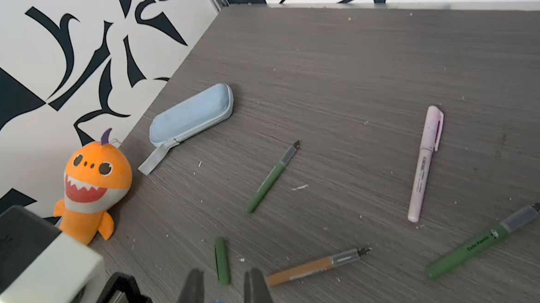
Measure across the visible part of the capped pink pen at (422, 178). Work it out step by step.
True size ≈ 13.7 cm
Edge pixels: (414, 222), (437, 107)
Size in pixels = √((437 - 414)² + (222 - 107)²) = 117 px
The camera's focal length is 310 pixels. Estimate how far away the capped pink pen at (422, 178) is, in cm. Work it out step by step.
Distance = focal length × true size / size in pixels = 310 × 13.7 / 117 = 36.3 cm
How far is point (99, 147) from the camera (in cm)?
56.1
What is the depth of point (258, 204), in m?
0.439
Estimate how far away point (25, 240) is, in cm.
11.7
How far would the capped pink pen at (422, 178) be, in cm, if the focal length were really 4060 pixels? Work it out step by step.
Distance = focal length × true size / size in pixels = 4060 × 13.7 / 117 = 475.4 cm
